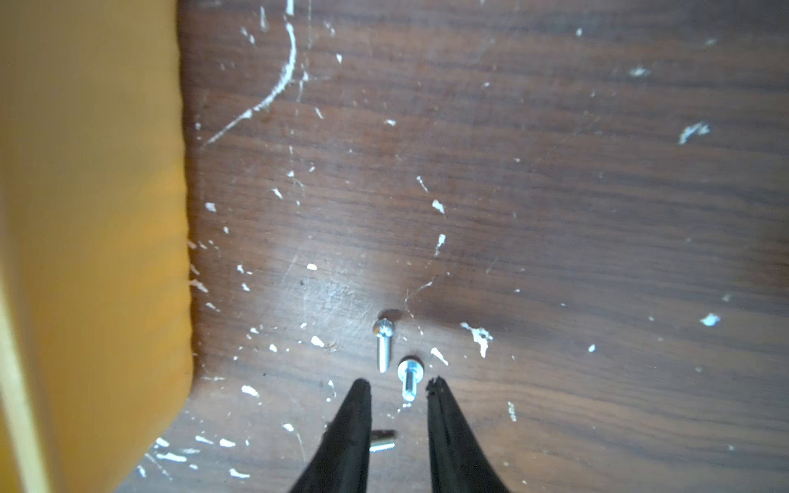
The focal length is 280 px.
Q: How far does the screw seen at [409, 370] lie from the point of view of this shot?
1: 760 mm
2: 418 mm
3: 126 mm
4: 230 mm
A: 3
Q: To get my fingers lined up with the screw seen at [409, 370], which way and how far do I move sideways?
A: Right: 6 mm
